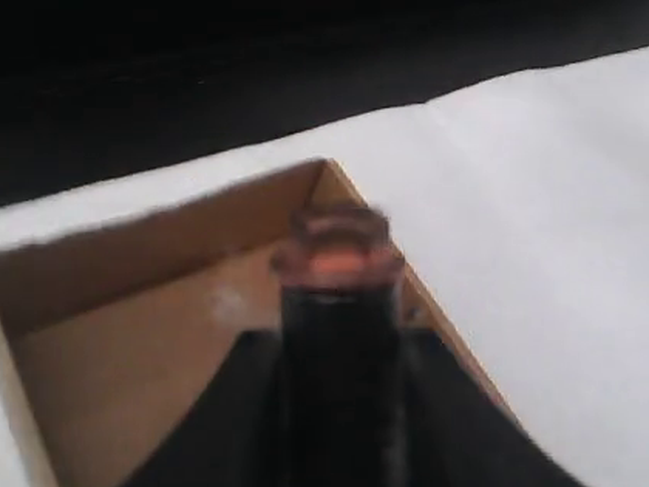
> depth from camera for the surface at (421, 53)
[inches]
Its depth is about 18in.
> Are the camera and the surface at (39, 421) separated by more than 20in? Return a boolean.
False
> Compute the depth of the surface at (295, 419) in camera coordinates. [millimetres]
110mm or so.
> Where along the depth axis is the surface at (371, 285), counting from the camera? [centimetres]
Around 10cm.
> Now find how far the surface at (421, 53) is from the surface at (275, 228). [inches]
The distance is about 7in.
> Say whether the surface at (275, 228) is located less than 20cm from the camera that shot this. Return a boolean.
False
